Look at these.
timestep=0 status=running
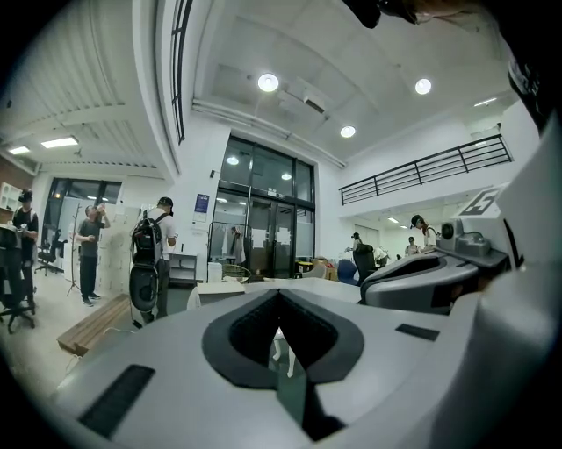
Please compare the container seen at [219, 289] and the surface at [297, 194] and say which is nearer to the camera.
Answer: container seen at [219, 289]
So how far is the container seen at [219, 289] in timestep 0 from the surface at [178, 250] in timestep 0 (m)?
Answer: 2.59
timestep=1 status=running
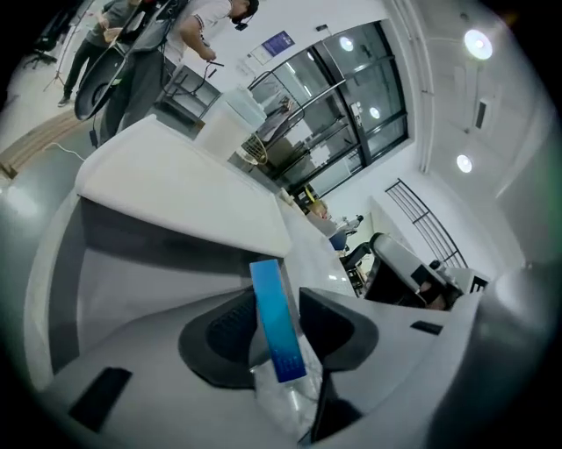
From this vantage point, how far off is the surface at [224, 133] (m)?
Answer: 0.20
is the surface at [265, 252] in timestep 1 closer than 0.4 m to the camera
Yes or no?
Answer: Yes
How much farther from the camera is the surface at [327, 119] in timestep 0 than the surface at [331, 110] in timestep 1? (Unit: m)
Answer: 1.37
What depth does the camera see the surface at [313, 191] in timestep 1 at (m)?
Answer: 3.91
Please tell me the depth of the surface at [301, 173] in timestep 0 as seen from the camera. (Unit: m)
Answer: 4.92
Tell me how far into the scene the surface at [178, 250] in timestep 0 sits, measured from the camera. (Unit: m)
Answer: 2.44
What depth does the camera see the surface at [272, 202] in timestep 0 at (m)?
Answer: 4.05
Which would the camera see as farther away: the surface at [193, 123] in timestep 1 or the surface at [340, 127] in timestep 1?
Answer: surface at [340, 127] in timestep 1
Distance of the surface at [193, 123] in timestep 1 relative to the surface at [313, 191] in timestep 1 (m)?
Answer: 3.45
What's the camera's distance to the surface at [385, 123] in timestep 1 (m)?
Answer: 2.45
